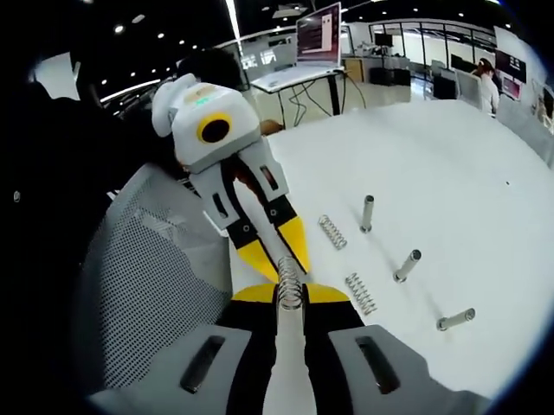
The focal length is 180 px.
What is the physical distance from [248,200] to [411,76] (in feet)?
17.031

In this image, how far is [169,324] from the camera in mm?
142

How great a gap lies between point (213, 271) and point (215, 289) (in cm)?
2.9

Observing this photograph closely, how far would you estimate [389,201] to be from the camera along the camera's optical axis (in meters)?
0.252

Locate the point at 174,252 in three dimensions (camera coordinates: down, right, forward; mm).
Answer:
(63, -149, 213)

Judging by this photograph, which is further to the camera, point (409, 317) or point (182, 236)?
point (182, 236)

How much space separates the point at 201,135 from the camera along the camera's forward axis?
0.115m

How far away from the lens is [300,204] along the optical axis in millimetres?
301

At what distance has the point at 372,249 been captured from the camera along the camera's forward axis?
211mm

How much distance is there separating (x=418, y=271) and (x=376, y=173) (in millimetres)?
195

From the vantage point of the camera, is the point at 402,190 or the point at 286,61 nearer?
the point at 402,190

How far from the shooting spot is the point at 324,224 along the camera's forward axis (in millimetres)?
256

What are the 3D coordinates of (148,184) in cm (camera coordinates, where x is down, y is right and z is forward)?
(-3.0, -19.5, 21.2)

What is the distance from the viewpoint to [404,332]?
0.127m

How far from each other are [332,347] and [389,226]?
0.219m

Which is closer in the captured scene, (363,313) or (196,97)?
(196,97)

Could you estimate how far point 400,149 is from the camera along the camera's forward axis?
337 mm

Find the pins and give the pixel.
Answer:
(407, 265)
